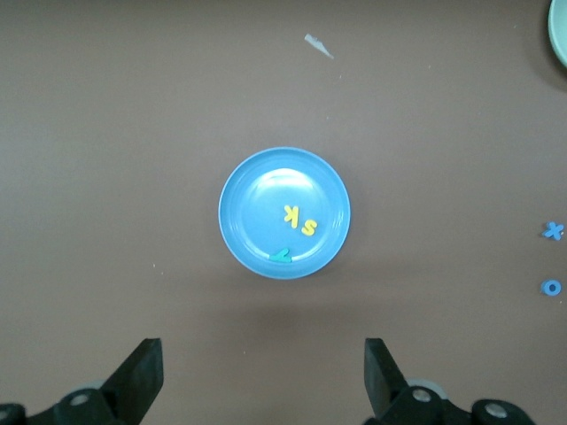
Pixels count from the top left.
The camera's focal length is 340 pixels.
depth of point <252, 389> (centimetres) = 55.5
farthest of point <522, 307> and point <148, 405> = point <522, 307>
camera range to point <224, 386> (centimetres) = 55.6
point <311, 411> range from camera (centimetres) = 55.4
point <366, 111> distance from viewpoint (centimetres) = 52.4
point <346, 243> distance from viewpoint (centimetres) = 53.7
3D distance between point <522, 307> and point <311, 411> (centimetres) = 37.3
